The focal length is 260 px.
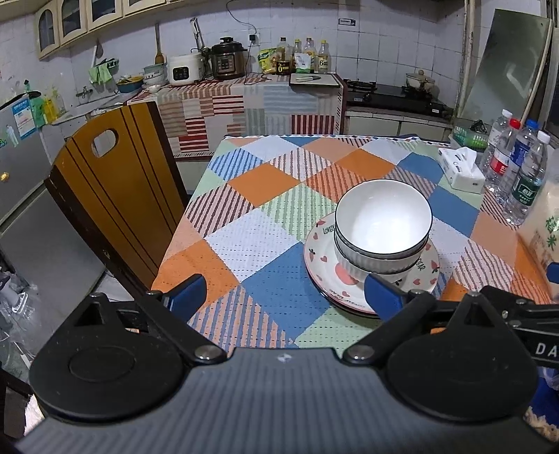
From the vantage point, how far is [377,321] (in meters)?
0.316

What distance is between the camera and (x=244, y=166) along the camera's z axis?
0.638 metres

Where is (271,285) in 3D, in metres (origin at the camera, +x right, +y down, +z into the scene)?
(-0.017, 0.102, 0.372)

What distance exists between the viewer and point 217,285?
372 mm

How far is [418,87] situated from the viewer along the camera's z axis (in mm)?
1386

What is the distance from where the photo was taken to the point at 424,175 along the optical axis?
590 mm

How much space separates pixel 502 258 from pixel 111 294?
1644mm

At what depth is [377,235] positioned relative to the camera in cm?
29.7

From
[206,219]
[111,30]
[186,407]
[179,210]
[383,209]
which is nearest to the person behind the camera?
[186,407]

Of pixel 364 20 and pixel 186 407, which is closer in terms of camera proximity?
pixel 186 407

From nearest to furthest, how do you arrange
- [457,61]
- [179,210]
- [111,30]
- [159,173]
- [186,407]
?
[186,407] < [159,173] < [179,210] < [457,61] < [111,30]

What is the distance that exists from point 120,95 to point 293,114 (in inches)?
49.89

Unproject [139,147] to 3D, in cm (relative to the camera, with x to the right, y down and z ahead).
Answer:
(-38.4, -18.4, 60.8)

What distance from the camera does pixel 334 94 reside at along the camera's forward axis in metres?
1.322

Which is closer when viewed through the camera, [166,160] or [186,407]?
[186,407]

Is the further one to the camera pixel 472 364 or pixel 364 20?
pixel 364 20

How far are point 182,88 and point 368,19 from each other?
133.5 cm

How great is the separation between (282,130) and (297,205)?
1.086 m

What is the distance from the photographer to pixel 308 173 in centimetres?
60.3

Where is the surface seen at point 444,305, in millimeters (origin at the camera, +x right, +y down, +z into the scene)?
(64, 35, 84)

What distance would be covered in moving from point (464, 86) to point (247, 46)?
1.399 meters

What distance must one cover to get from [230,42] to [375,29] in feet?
3.278

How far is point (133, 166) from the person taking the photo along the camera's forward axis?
0.592 meters
